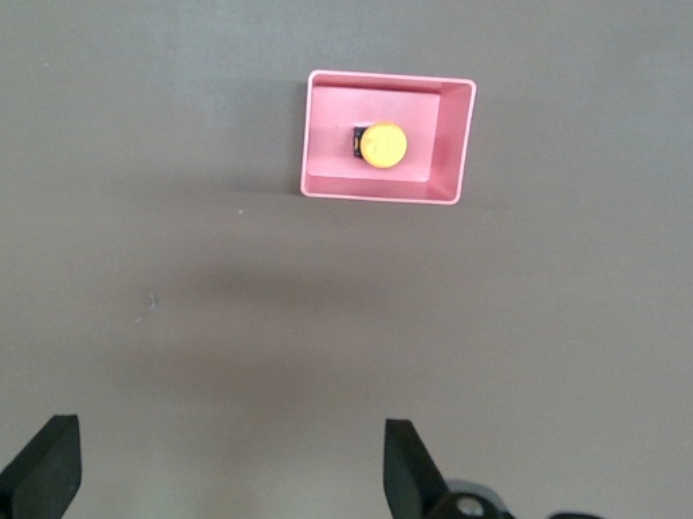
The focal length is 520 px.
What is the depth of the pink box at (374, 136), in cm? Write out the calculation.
Real size ≈ 15.3 cm
Opposite edges: (305, 132), (466, 143)
Size in the image = √((466 − 305)² + (143 − 132)²) = 161 px
Distance = focal length × real size / size in the image = 520 × 15.3 / 161 = 49.4 cm
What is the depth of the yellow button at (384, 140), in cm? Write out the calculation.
Real size ≈ 3.8 cm
Opposite edges: (384, 122), (384, 168)
Size in the image = 168 − 122 = 46 px
Distance = focal length × real size / size in the image = 520 × 3.8 / 46 = 43.0 cm
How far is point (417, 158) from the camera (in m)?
0.528
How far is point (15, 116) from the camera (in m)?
0.515
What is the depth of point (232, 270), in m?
0.558
